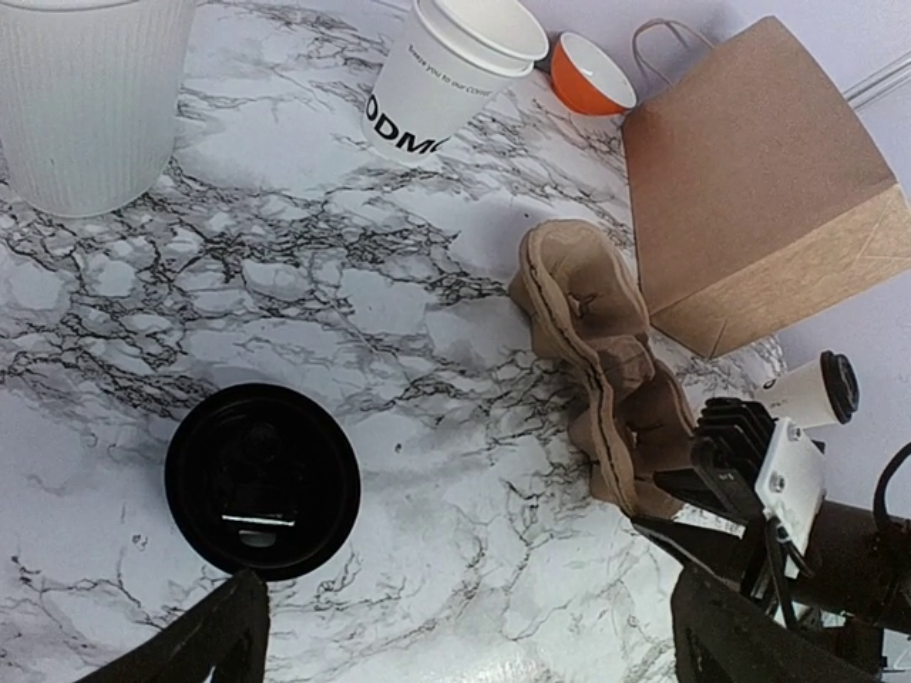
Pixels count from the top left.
[request] Which way in the frame, right or left, does the black lid seen at (x=261, y=468) need to be nudged to align with the gripper?
A) left
B) right
[reply] B
[request] To get to the cup seen at (x=460, y=50), must the black lid seen at (x=261, y=468) move right or left in the picture?
A) left
B) right
[reply] B
[request] If the gripper has to get away from the cup seen at (x=460, y=50), which way should it move vertically in the image, down or up?
A) down
B) up
[reply] A
[request] For moving the cup seen at (x=460, y=50) to the black lid seen at (x=261, y=468), state the direction in the image: up or down.
A) up
B) down
[reply] B
